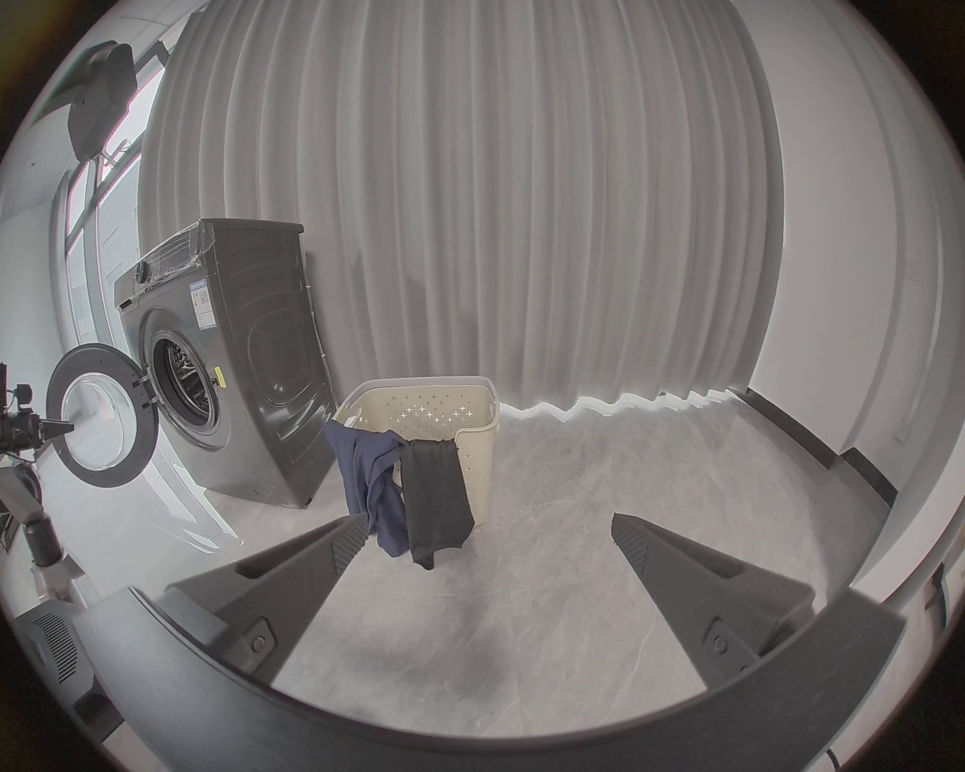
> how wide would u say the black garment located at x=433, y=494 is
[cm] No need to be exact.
around 14 cm
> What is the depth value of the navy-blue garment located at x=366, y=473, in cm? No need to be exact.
around 48 cm
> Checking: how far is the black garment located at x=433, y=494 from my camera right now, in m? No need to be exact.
around 0.52 m
